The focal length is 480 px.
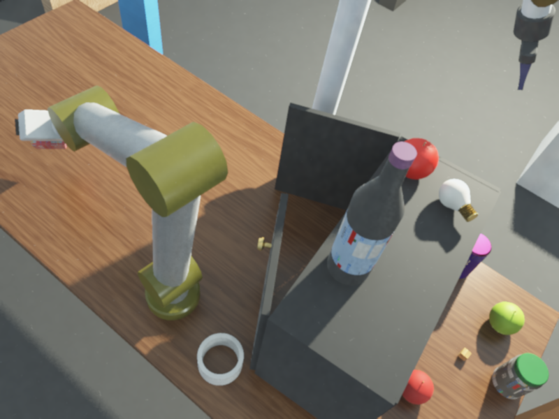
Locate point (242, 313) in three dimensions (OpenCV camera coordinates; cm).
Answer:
(-8.3, 23.5, 108.8)

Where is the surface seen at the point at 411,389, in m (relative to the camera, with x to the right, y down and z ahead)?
(0.269, 0.365, 0.979)

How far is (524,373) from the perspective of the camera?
0.969 m

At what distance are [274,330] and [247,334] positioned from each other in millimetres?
295

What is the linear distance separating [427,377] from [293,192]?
553mm

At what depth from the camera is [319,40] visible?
2.809 m

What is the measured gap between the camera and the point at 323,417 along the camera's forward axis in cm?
95.4

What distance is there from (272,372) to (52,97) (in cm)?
101.3

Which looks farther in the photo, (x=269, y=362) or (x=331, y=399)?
(x=269, y=362)

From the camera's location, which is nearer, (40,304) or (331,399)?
(331,399)

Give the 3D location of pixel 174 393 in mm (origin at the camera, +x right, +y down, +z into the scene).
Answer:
(-355, 622, 1631)

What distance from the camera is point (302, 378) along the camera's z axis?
862mm

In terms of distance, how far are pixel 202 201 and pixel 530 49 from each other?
2.731 feet

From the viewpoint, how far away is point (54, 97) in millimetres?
1393

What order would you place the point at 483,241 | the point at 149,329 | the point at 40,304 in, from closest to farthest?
the point at 149,329 → the point at 483,241 → the point at 40,304

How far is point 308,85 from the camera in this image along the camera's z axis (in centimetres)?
258.0

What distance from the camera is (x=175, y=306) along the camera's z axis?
1.043 m

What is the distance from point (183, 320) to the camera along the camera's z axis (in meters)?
1.064

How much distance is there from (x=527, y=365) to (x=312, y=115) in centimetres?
67.9

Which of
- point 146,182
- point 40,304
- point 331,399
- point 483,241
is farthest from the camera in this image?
point 40,304

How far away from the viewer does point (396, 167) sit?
0.596 m

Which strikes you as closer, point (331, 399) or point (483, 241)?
point (331, 399)

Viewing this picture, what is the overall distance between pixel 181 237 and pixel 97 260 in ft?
1.499
